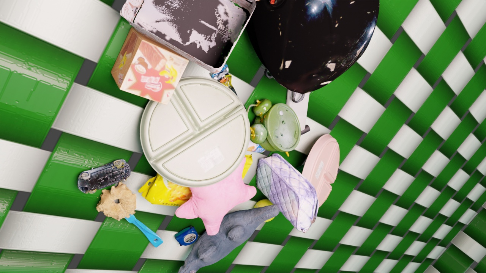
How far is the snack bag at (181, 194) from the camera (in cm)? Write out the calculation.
Edges: (138, 190), (250, 166)
Real size ≈ 27.0 cm
Apparent size = sqrt((250 - 138)^2 + (190 - 166)^2) = 115 px
Focal length ≈ 350 px
Depth = focal length * real size / apparent size = 350 * 27.0 / 115 = 82.2 cm
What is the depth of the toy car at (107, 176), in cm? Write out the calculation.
Edges: (77, 186), (130, 167)
Real size ≈ 11.5 cm
Apparent size = sqrt((130 - 77)^2 + (186 - 167)^2) = 56 px
Depth = focal length * real size / apparent size = 350 * 11.5 / 56 = 71.9 cm
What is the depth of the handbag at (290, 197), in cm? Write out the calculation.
Edges: (259, 159), (315, 219)
Real size ≈ 21.3 cm
Apparent size = sqrt((315 - 259)^2 + (219 - 159)^2) = 82 px
Depth = focal length * real size / apparent size = 350 * 21.3 / 82 = 90.9 cm
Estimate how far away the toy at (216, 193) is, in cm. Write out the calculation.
Edges: (182, 218), (244, 157)
Real size ≈ 19.3 cm
Apparent size = sqrt((244 - 182)^2 + (218 - 157)^2) = 87 px
Depth = focal length * real size / apparent size = 350 * 19.3 / 87 = 77.6 cm
